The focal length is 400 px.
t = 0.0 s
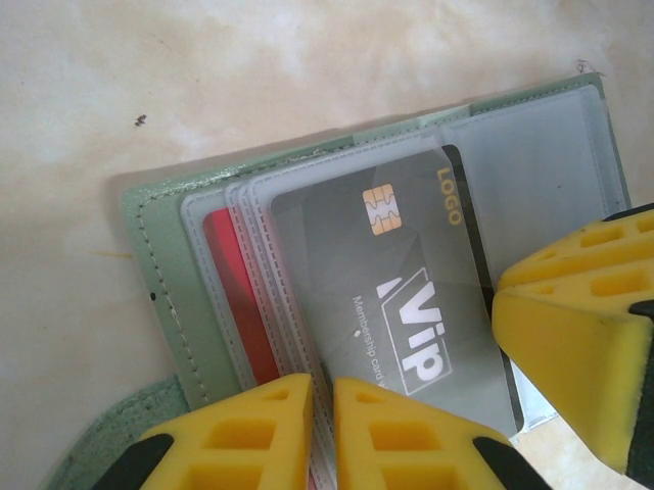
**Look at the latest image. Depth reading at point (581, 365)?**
8.0cm

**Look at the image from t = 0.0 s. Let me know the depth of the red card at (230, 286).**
8.8cm

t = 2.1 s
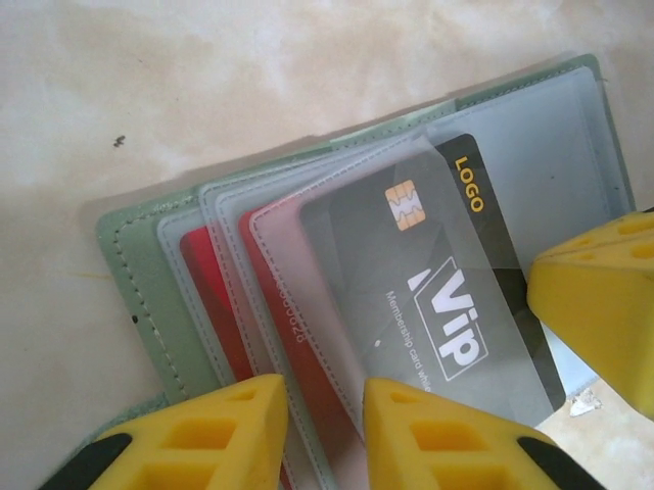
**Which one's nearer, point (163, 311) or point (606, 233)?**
Point (163, 311)

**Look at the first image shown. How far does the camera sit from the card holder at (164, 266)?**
8.6cm

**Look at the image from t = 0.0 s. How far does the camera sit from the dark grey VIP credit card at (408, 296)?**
10.2cm

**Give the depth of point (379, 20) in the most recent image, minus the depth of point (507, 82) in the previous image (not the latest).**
-2.0cm

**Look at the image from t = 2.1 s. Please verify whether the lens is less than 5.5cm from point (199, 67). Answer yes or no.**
No

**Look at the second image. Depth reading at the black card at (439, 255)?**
10.8cm

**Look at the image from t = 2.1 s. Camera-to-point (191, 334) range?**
8.9cm

